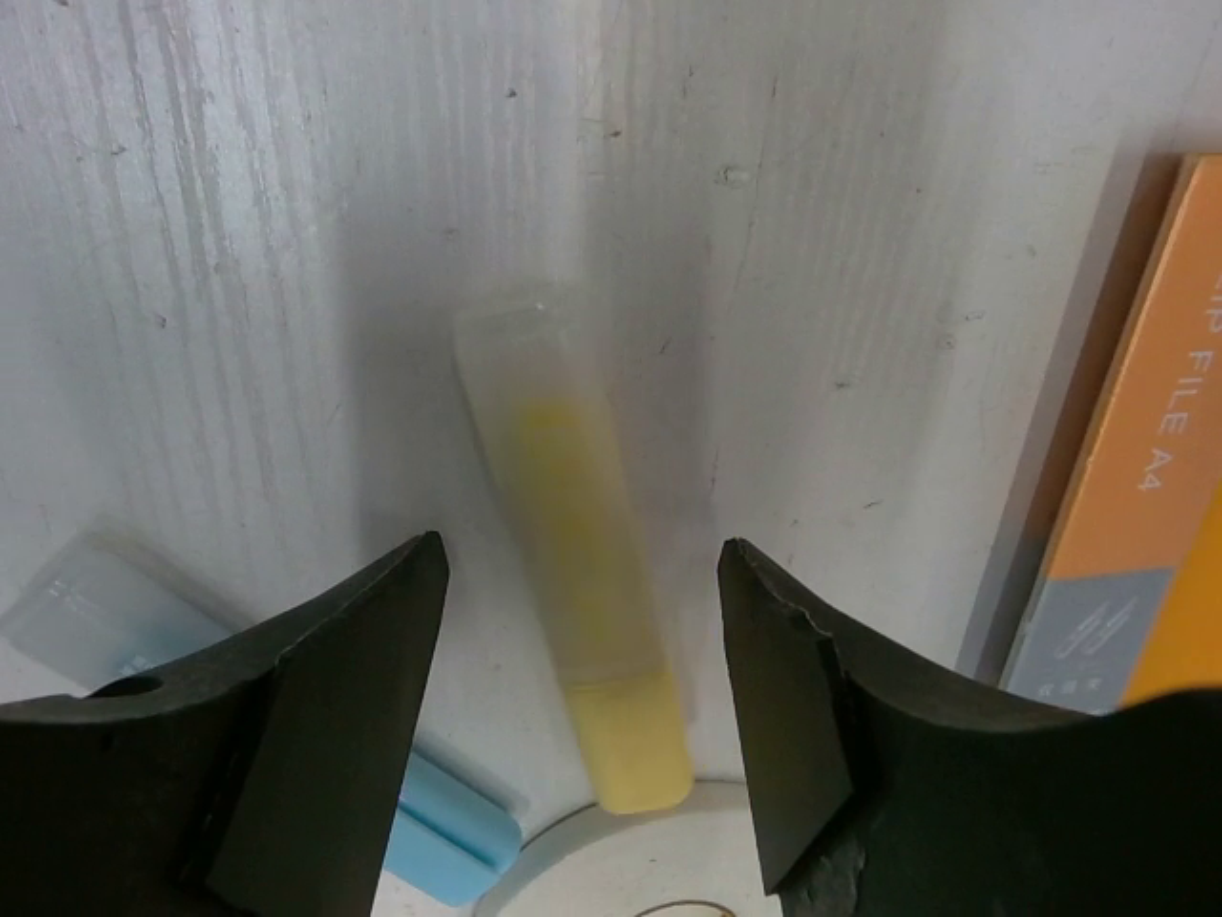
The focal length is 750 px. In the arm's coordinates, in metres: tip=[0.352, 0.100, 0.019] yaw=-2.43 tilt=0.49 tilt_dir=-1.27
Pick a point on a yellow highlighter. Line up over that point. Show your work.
Yellow highlighter: at (537, 400)
Where the gripper would land: (579, 553)
Error right in the image: about -0.007 m
Error up in the image: about 0.033 m
Image right, in the arm's axes = (cos(yaw), sin(yaw)) = (cos(-2.43), sin(-2.43)) = (-0.757, -0.653)
Image up, in the arm's axes = (-sin(yaw), cos(yaw)) = (0.653, -0.757)
Move = error right * image right + error up * image up = -0.007 * (-0.757, -0.653) + 0.033 * (0.653, -0.757) = (0.027, -0.020) m
New position = tip + move = (0.352, 0.100) + (0.027, -0.020) = (0.379, 0.080) m
Distance to move = sqrt(0.027^2 + (-0.020)^2) = 0.034 m
Lined up already (within 0.02 m)? 0.034 >= 0.02, so no
